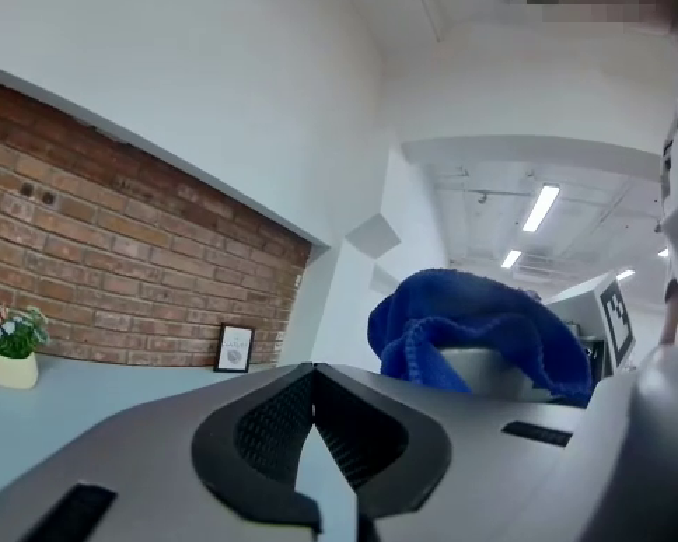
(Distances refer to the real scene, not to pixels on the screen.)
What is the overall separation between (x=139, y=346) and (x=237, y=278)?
44.1 cm

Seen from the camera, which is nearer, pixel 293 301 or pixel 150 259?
pixel 150 259

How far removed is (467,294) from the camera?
9.7cm

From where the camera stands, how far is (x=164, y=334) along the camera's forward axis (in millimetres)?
568

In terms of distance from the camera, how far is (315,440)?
537 mm

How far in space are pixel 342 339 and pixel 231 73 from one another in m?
1.291

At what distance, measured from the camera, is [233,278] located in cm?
77.3

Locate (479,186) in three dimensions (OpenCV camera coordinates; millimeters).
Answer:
(1917, -1093, 2512)

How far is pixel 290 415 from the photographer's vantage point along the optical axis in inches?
3.33

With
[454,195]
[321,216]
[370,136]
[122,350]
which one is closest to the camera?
[122,350]

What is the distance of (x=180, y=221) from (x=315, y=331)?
0.742 metres

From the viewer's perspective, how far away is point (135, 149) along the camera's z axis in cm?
39.1

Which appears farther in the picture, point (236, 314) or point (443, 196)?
point (443, 196)

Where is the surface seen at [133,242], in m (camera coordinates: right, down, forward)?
(-0.604, -0.078, 0.453)

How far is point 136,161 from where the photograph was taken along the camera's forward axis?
406 millimetres

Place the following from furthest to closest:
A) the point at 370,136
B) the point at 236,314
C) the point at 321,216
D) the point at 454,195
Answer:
1. the point at 454,195
2. the point at 370,136
3. the point at 321,216
4. the point at 236,314

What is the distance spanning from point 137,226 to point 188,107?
0.381 metres

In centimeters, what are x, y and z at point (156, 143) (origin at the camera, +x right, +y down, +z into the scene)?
(-45.0, -32.2, 36.0)

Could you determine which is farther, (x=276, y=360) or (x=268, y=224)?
(x=276, y=360)

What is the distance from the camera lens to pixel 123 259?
1.427 feet

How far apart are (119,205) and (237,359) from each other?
707 mm

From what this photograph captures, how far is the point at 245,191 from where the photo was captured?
615 millimetres

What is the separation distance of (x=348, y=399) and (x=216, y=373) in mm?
857
